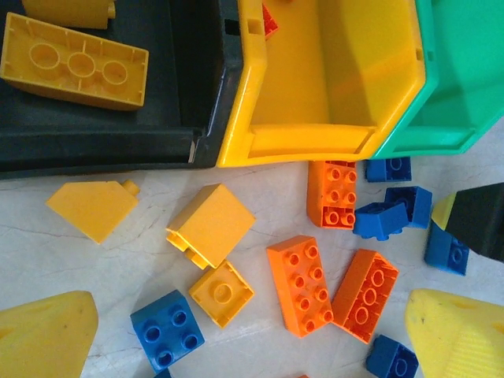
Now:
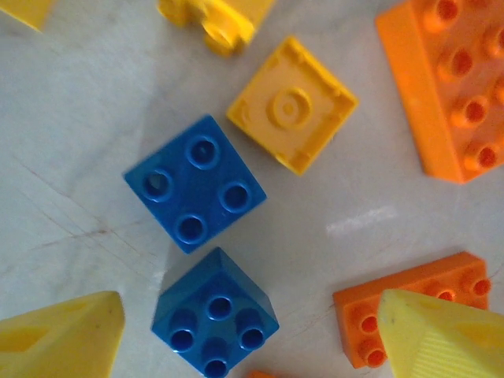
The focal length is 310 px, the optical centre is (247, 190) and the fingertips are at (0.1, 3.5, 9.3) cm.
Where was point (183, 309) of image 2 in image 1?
out of view
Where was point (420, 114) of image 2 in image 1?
[283, 298]
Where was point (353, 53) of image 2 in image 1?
[255, 263]
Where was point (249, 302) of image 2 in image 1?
out of view
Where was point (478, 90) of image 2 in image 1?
[307, 294]
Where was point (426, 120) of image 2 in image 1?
[285, 302]
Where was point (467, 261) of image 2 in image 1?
out of view
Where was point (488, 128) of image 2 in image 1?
[310, 312]
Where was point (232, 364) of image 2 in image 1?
out of view
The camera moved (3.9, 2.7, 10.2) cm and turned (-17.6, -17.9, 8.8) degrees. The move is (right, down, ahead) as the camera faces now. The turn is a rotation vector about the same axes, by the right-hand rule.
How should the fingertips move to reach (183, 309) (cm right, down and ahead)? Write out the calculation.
Same point in image 1: out of view, so can't triangulate
Estimated depth ≈ 10.1 cm
Right of the camera = (x − centre x) × depth ÷ focal length = (183 − 247) × 10.1 ÷ 310 = -2.1 cm
Down from the camera = (y − centre y) × depth ÷ focal length = (309 − 190) × 10.1 ÷ 310 = 3.9 cm
Offset = (right, down, depth) − fingertips = (-2.1, 3.9, 10.1) − (0.1, 3.5, 9.3) = (-2.2, 0.4, 0.8) cm
Would the fingertips close on that exact spot? maybe
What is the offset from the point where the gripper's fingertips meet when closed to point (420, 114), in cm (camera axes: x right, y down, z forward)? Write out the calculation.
Same point in image 1: (283, 298)
Lens distortion: small
With the camera's turn undone = (283, 298) rotated by (17.6, 17.9, -8.8) degrees = (394, 189)
Shift in y = 189 − 114 = 75 px
Pixels from centre = 189 − 190 = -1 px
Depth = (focal length × move down − pixels from centre × move ahead) ÷ shift = (310 × 2.7 − (-1) × 10.2) ÷ 75 = (837 − (-10.2)) ÷ 75 = 847.2 ÷ 75 = 11.3 cm
Right of the camera = (x − centre x) × depth ÷ focal length = (420 − 247) × 11.3 ÷ 310 = 6.3 cm
Down from the camera = (y − centre y) × depth ÷ focal length = (114 − 190) × 11.3 ÷ 310 = -2.8 cm
Offset = (right, down, depth) − fingertips = (6.3, -2.8, 11.3) − (0.1, 3.5, 9.3) = (6.2, -6.3, 2.0) cm
Would the fingertips close on that exact spot? no
